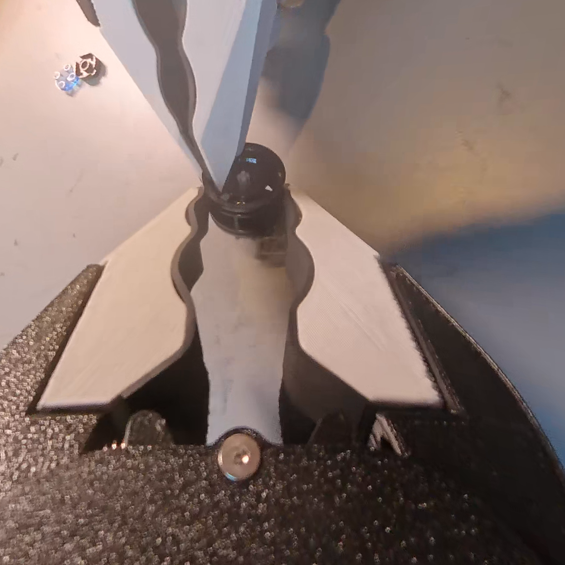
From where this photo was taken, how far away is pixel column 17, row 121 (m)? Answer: 0.201
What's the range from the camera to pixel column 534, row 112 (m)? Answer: 0.132
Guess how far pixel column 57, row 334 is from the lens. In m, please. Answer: 0.073
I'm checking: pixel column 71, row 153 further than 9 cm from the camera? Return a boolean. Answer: true
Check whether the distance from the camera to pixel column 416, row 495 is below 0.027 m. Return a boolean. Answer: false
